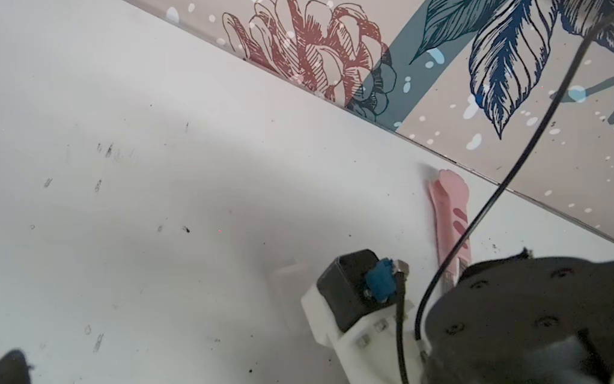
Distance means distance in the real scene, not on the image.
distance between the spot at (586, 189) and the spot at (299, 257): 55.5 centimetres
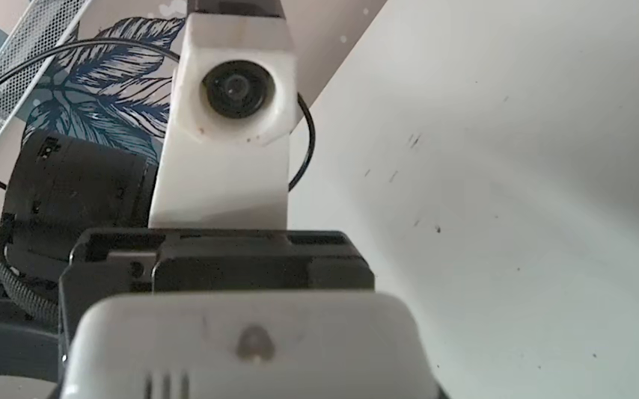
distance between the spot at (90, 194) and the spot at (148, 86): 49.6 centimetres
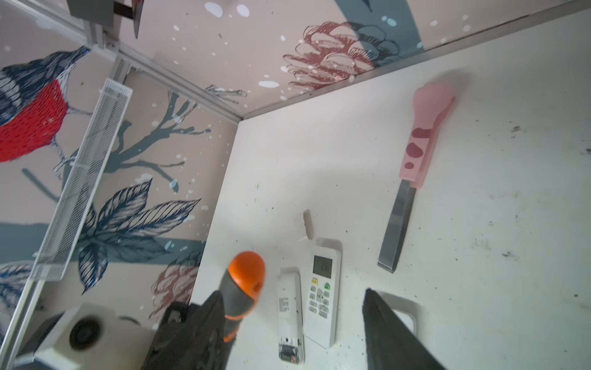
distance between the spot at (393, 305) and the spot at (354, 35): 39.9 centimetres
